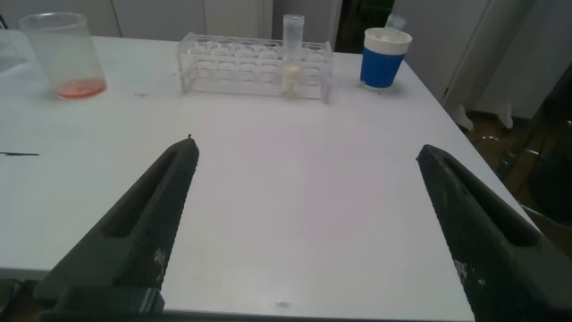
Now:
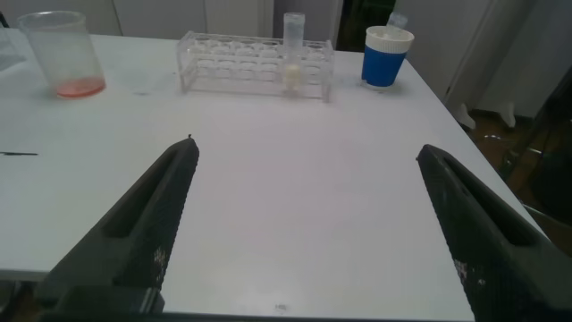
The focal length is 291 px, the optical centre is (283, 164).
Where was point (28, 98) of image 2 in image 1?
[28, 99]
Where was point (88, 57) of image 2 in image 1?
[88, 58]
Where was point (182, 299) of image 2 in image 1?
[183, 297]
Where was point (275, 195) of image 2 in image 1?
[275, 195]
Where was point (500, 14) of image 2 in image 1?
[498, 16]
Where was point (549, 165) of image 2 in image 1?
[546, 165]
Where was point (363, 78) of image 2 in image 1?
[361, 79]
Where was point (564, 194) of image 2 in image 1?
[561, 195]
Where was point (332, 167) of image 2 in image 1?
[332, 168]
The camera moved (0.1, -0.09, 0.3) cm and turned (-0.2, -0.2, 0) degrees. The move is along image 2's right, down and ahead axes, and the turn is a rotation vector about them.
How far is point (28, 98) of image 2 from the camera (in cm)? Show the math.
Match in image 1: (28, 99)
Lens distortion: small
Without the rotation = (28, 99) rotated by (0.2, 0.2, 0) degrees = (30, 98)
Parallax in x = 30 - 28 = 2 px, too small to triangulate
Depth: about 42.8 cm
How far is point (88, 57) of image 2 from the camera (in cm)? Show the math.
Match in image 1: (88, 58)
Lens distortion: small
Without the rotation = (88, 58) rotated by (0.2, 0.2, 0) degrees = (89, 57)
Parallax in x = 89 - 88 = 1 px, too small to triangulate
Depth: about 42.5 cm
